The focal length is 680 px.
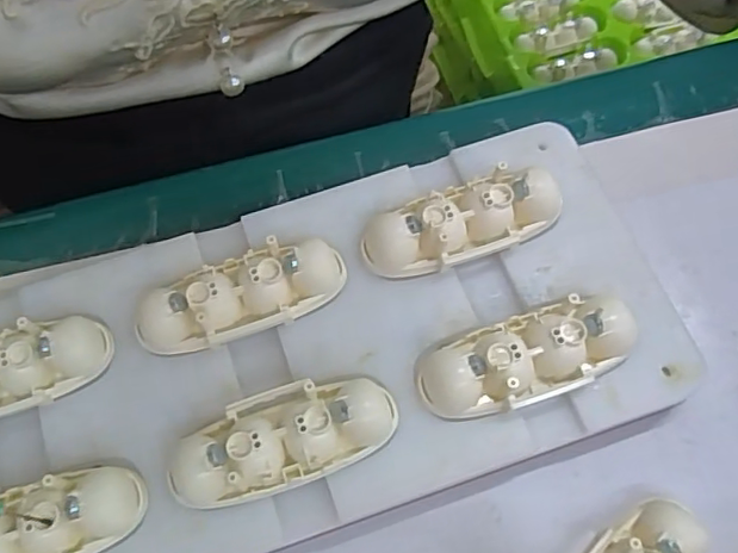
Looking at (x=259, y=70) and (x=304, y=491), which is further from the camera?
(x=259, y=70)

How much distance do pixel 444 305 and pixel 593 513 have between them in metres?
0.075

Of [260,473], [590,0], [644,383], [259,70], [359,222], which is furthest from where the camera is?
[590,0]

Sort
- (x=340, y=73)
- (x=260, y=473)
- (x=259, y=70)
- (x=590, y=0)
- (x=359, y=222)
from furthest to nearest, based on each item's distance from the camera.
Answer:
(x=590, y=0) → (x=340, y=73) → (x=259, y=70) → (x=359, y=222) → (x=260, y=473)

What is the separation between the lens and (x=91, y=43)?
0.762 ft

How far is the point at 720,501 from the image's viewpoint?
0.206 metres

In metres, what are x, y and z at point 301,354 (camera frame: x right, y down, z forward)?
(-0.020, 0.023, 0.199)

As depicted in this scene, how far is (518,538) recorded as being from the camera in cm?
20.1

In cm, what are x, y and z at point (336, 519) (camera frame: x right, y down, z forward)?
(-0.9, 6.6, 18.5)

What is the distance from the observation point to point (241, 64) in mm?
280

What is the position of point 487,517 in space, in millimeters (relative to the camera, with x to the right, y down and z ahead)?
(35, 71, 203)

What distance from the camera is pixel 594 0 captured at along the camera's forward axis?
1.656 feet

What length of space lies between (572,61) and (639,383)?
1.137 ft

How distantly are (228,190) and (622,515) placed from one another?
0.545 feet

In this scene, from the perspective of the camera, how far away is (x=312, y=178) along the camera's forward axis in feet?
0.815

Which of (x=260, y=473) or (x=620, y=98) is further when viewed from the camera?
(x=620, y=98)

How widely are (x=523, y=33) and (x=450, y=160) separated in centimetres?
30.7

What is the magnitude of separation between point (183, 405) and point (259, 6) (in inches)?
6.21

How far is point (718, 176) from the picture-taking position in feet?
0.827

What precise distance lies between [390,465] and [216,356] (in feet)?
0.198

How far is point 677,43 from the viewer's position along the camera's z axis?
49.5cm

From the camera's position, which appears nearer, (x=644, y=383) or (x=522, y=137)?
(x=644, y=383)

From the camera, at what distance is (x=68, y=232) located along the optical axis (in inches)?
9.33
